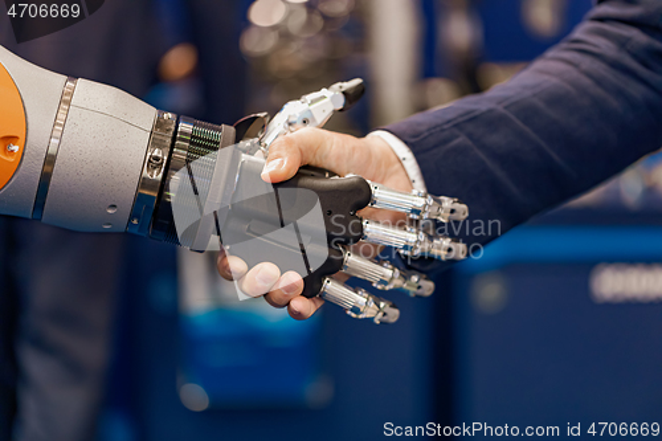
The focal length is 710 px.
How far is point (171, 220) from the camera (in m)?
0.596
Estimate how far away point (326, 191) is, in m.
0.612
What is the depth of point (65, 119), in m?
0.557
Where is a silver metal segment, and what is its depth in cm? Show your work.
Pixel: (53, 148)
Endpoints: (36, 219), (70, 77)
Apparent span = √((70 - 36)² + (219 - 77)²) = 146 px
Actual span ≈ 11.5 cm
Depth = focal length × actual span / apparent span = 710 × 11.5 / 146 = 55.9 cm
